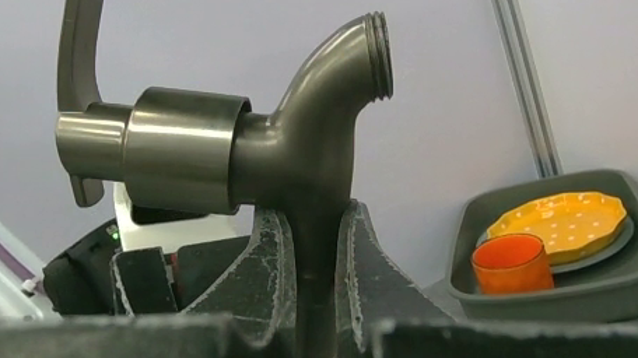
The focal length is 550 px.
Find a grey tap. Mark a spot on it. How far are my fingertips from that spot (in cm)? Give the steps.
Where the fingertips would meet: pixel (323, 215), depth ≈ 14.9 cm
Grey tap: pixel (185, 150), depth ≈ 12.2 cm
Ahead = object depth - fingertip depth = 12.2 - 14.9 = -2.7 cm
Right of the fingertips ≈ -3.0 cm
Down from the fingertips ≈ -1.8 cm
Straight-line distance = √(ahead² + right² + down²) = √((-2.7)² + (-3.0)² + (-1.8)²) = 4.4 cm
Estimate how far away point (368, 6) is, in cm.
84.1
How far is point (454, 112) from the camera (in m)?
0.908
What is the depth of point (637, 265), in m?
0.675
